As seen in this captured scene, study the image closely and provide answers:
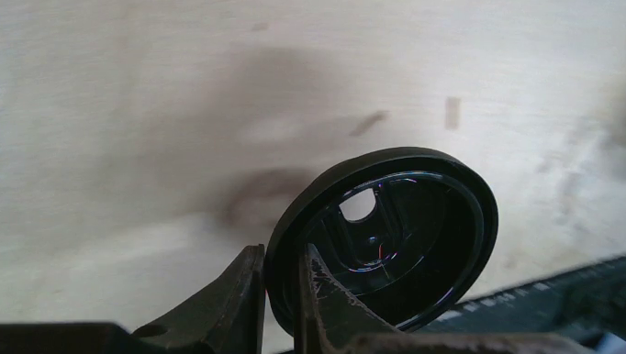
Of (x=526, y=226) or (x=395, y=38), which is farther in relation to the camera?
(x=526, y=226)

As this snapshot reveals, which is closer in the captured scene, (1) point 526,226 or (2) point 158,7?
(2) point 158,7

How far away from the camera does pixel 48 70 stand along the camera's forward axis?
0.402 ft

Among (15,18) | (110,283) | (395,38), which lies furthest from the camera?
(395,38)

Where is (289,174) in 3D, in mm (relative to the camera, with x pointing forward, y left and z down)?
(180, 11, -1)

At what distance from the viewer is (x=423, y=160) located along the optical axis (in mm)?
131

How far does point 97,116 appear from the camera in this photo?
13.4cm

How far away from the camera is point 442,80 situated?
20.4 cm

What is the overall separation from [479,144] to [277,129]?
0.434 feet

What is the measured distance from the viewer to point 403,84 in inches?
7.59

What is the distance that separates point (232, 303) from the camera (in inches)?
3.47

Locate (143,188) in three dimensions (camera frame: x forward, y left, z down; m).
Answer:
(0.151, 0.066, 0.004)

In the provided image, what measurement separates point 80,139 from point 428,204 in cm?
12.9

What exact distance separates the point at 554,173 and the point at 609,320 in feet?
0.75

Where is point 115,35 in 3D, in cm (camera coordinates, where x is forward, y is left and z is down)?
(12.8, 6.5, -4.7)

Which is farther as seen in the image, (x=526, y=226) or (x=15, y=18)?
(x=526, y=226)

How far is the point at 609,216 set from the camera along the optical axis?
0.36 meters

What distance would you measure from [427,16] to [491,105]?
0.07m

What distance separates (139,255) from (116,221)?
1.8cm

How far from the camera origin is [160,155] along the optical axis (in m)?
0.15

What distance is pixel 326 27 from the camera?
0.534ft

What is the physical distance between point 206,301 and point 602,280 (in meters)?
0.44

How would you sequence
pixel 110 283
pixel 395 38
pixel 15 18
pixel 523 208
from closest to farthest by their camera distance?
pixel 15 18 → pixel 110 283 → pixel 395 38 → pixel 523 208
